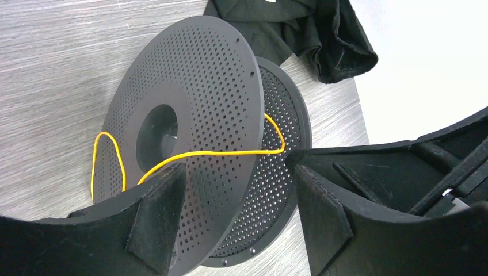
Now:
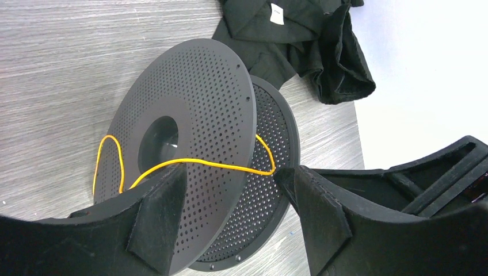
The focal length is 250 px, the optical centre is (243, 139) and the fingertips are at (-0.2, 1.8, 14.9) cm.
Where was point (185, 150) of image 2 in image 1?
[186, 139]
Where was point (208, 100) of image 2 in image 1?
[207, 82]
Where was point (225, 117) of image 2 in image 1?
[228, 97]
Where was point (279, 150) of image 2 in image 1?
[288, 132]
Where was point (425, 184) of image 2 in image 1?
[462, 152]
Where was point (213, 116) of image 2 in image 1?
[214, 98]
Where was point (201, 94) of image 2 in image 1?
[199, 75]
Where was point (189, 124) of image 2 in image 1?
[188, 110]
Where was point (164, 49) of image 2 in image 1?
[151, 36]
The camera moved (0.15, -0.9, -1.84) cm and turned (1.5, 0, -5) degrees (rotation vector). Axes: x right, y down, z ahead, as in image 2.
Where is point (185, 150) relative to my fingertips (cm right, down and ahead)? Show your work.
Match in image 1: (186, 139)
Lens distortion: small
Corrected for the turn = (186, 139) rotated by (-1.5, 0, 5) degrees = (186, 141)
Parallax in y = 141 − 150 = -9 px, too small to triangulate
Depth ≈ 18.7 cm
Right of the camera = (x − centre x) × depth ÷ focal length = (185 − 243) × 18.7 ÷ 250 = -4.3 cm
Down from the camera = (y − centre y) × depth ÷ focal length = (150 − 139) × 18.7 ÷ 250 = 0.8 cm
Offset = (right, down, depth) − fingertips = (-4.3, 0.8, 18.7) − (-0.2, 1.8, 14.9) = (-4.1, -1.0, 3.8) cm
Would closing now pinch that exact spot? no
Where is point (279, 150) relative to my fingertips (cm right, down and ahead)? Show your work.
Match in image 1: (288, 132)
Lens distortion: small
Corrected for the turn = (288, 132) rotated by (-1.5, 0, 5) degrees = (288, 142)
Parallax in x = 288 − 279 = 9 px, too small to triangulate
Depth ≈ 20.8 cm
Right of the camera = (x − centre x) × depth ÷ focal length = (279 − 243) × 20.8 ÷ 250 = 3.0 cm
Down from the camera = (y − centre y) × depth ÷ focal length = (150 − 139) × 20.8 ÷ 250 = 0.9 cm
Offset = (right, down, depth) − fingertips = (3.0, 0.9, 20.8) − (-0.2, 1.8, 14.9) = (3.2, -0.9, 5.9) cm
Would closing now pinch that exact spot? no
